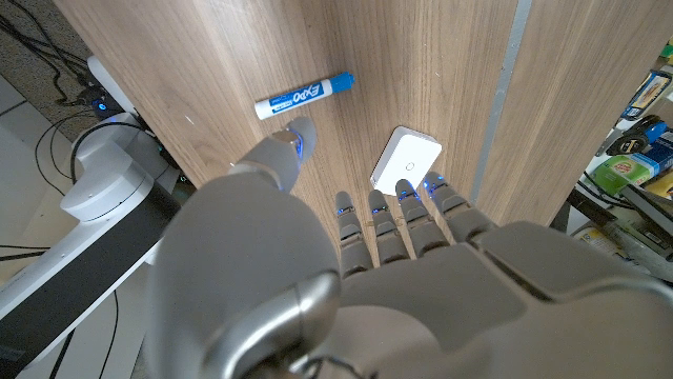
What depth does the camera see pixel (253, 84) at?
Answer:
It's about 0.264 metres away.
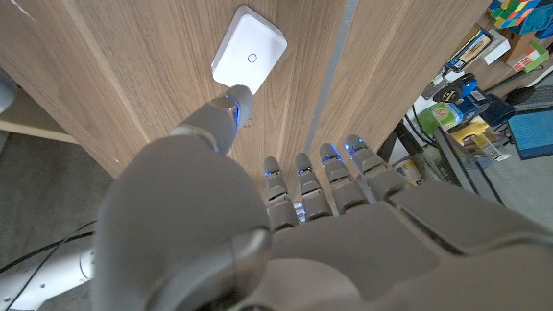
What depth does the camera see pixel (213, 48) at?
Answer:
It's about 0.311 metres away.
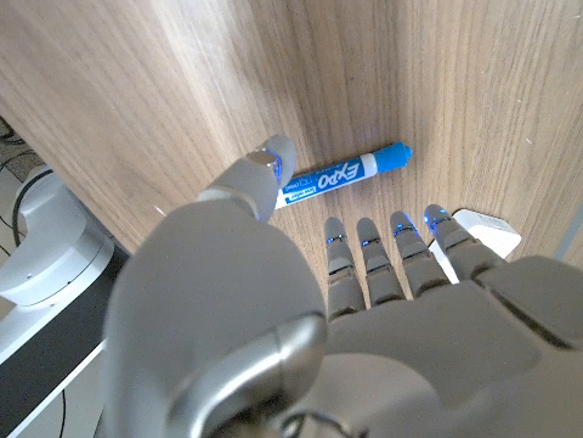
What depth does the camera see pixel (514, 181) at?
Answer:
It's about 0.243 metres away.
